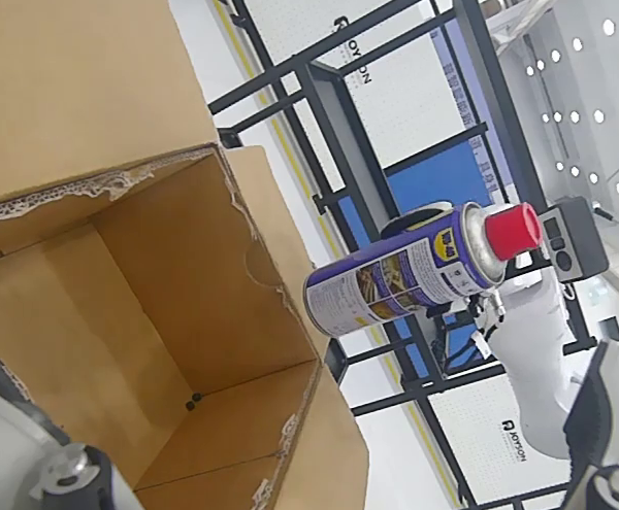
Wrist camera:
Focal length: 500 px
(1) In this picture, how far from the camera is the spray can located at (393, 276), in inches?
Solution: 14.9 in.
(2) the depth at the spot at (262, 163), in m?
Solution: 0.557 m.
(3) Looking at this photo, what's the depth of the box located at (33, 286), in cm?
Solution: 40.5 cm.
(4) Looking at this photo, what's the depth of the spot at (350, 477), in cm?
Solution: 43.6 cm.
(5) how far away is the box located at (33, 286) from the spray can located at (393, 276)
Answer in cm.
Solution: 28.3 cm.
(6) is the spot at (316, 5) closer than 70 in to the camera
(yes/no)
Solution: No.
